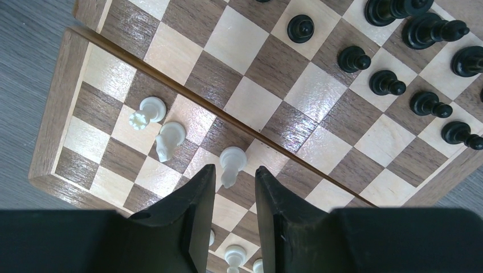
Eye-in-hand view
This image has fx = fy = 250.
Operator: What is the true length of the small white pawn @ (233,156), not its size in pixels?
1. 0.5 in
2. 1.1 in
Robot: 2
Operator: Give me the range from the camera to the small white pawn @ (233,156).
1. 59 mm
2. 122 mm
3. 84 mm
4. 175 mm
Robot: 4
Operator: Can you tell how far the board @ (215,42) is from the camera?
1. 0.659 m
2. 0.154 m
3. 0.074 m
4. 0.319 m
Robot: 2
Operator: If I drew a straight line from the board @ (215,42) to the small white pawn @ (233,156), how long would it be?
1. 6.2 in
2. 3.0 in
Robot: 2
